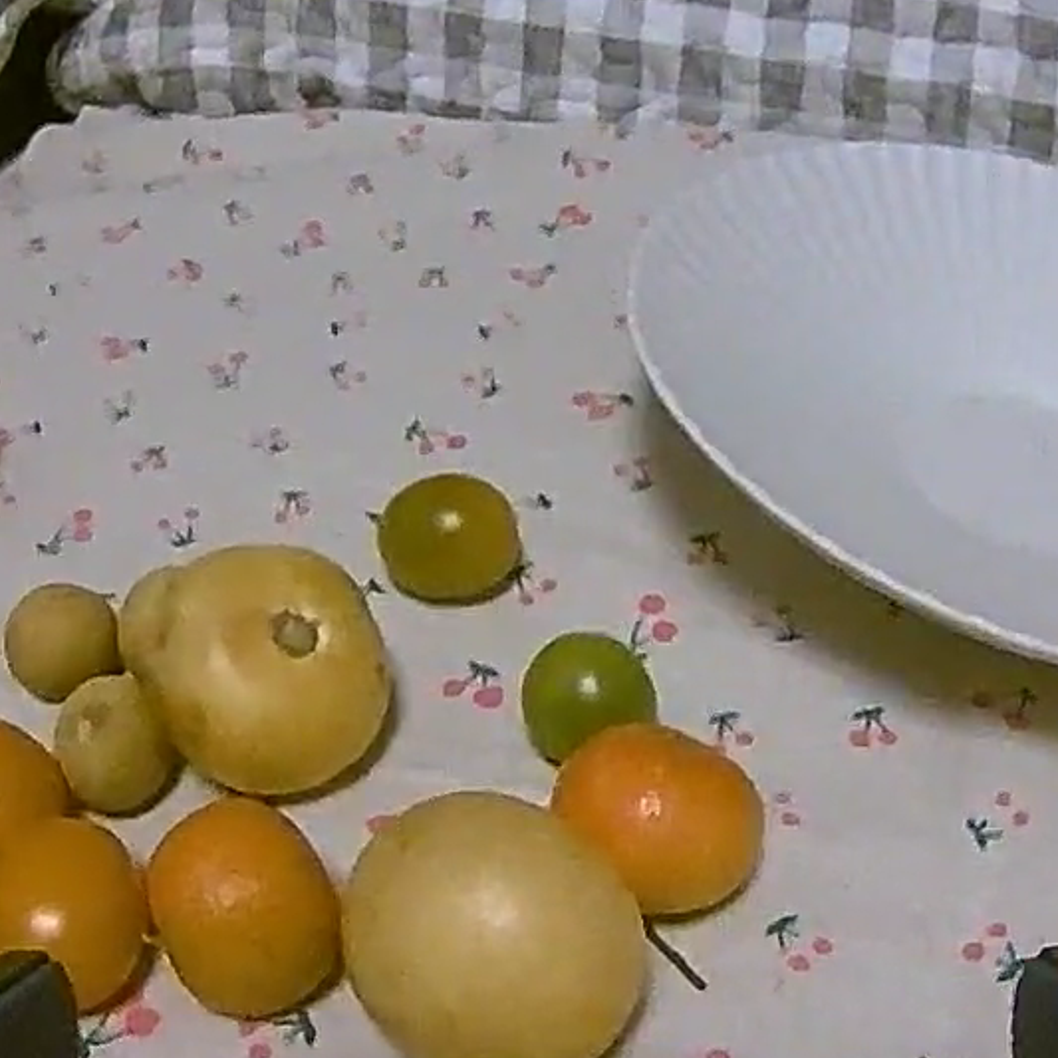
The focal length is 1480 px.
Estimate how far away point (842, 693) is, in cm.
30.7
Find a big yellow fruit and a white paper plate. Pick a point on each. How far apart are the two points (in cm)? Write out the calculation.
Big yellow fruit: pixel (495, 941), depth ≈ 22.2 cm
White paper plate: pixel (1013, 386), depth ≈ 38.1 cm
Offset in the image plane ≈ 17.5 cm
Depth offset = 38.1 - 22.2 = 15.9 cm
Distance = sqrt(offset in the image plane^2 + depth offset^2) = sqrt(17.5^2 + 15.9^2) = 23.6 cm
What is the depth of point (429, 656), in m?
0.322
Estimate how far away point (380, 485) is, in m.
0.368
